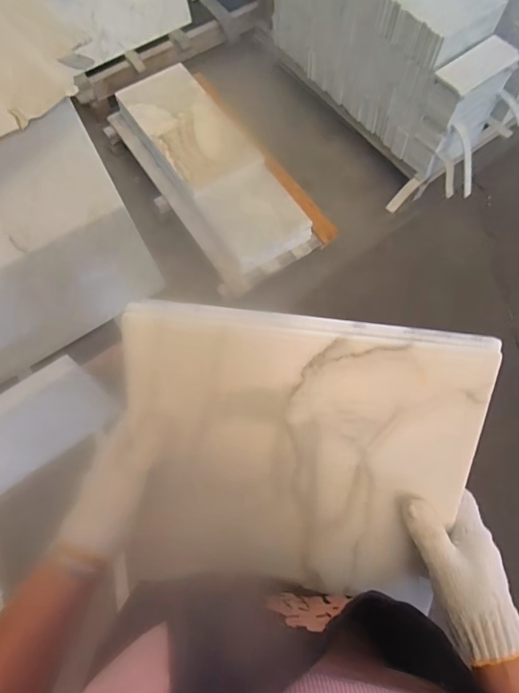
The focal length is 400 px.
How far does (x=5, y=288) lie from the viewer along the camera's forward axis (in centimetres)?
107.6

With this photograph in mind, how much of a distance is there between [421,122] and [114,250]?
115.4 cm

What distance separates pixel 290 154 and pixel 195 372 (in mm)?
1979

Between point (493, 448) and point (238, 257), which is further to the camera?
point (493, 448)

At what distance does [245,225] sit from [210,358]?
1.207 meters

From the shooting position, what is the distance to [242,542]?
0.390 m

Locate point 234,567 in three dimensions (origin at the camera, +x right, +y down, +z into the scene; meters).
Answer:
(-0.025, 0.216, 0.389)

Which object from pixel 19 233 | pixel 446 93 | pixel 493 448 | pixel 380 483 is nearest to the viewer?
pixel 380 483

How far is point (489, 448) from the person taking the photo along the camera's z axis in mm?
1974

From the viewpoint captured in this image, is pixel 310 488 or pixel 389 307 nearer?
pixel 310 488

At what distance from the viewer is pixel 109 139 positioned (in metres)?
1.654

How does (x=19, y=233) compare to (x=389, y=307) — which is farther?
(x=389, y=307)

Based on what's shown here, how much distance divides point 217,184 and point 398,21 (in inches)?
29.53

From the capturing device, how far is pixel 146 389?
0.358m

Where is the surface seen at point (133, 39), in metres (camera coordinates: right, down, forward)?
(-0.511, -1.248, 1.617)

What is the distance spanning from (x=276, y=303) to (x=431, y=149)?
1.071 meters

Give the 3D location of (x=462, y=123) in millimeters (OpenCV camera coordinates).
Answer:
(707, -776, 1387)

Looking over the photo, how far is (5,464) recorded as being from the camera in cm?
120.9

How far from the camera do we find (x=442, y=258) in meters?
1.946

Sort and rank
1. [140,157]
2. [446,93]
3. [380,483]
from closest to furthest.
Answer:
1. [380,483]
2. [446,93]
3. [140,157]

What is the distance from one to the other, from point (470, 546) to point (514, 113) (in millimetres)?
1839

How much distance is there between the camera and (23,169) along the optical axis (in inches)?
35.71

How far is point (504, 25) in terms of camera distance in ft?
4.386
